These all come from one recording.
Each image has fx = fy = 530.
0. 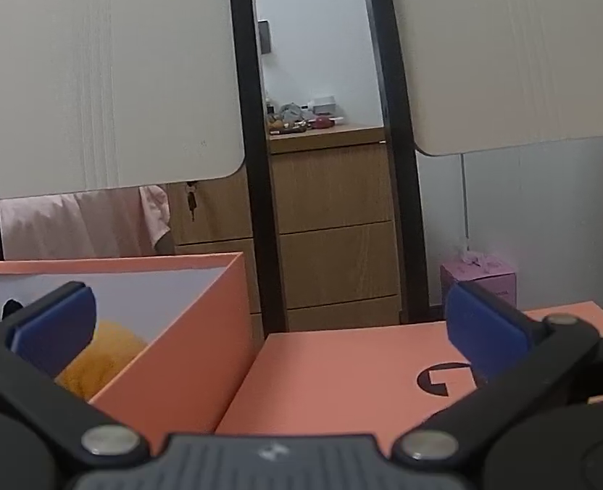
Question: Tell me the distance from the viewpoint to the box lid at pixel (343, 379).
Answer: The camera's distance to the box lid at pixel (343, 379) comes out to 38.9 centimeters.

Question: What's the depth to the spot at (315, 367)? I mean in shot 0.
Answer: The spot at (315, 367) appears at a camera distance of 41.6 centimeters.

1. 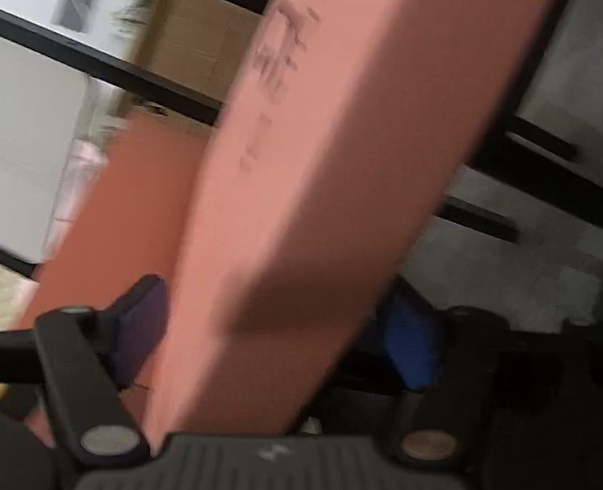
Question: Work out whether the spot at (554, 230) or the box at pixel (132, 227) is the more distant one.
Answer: Measured from the camera, the farther of the spot at (554, 230) and the box at pixel (132, 227) is the spot at (554, 230).

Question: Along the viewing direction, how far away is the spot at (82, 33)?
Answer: Looking through the camera, the spot at (82, 33) is about 132.7 centimeters away.

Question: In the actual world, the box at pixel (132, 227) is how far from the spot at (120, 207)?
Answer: The straight-line distance between the box at pixel (132, 227) and the spot at (120, 207) is 2.5 centimeters.

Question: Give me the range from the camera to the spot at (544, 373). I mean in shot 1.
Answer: The range from the camera to the spot at (544, 373) is 8.2 centimeters.

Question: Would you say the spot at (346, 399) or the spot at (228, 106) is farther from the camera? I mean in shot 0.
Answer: Of the spot at (346, 399) and the spot at (228, 106), the one farther from the camera is the spot at (228, 106).

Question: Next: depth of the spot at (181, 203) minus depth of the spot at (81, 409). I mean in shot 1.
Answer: Relative to the camera, the spot at (181, 203) is deeper than the spot at (81, 409) by 37.7 centimeters.

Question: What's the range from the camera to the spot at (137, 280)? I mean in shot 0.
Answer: The camera's distance to the spot at (137, 280) comes out to 48.4 centimeters.

